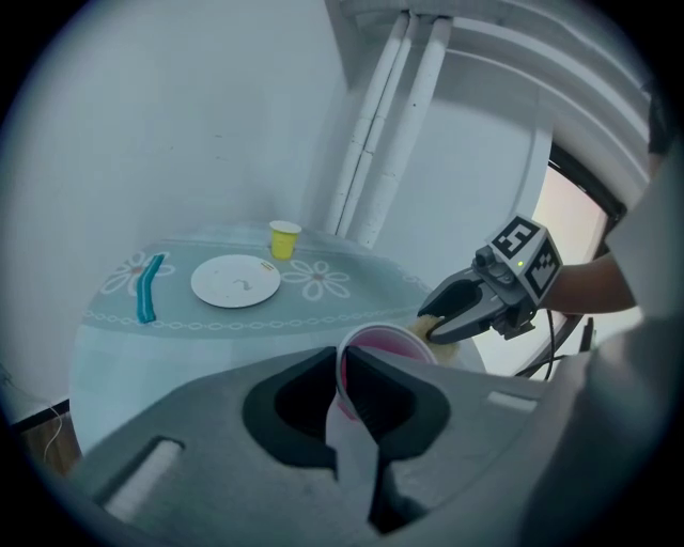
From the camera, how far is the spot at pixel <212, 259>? 29.0 centimetres.
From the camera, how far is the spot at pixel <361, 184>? 63.2 centimetres.
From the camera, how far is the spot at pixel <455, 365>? 23.2 centimetres.
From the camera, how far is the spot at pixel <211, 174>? 44.1 centimetres.
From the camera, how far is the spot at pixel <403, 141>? 49.2 centimetres.
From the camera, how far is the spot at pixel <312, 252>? 46.4 centimetres.
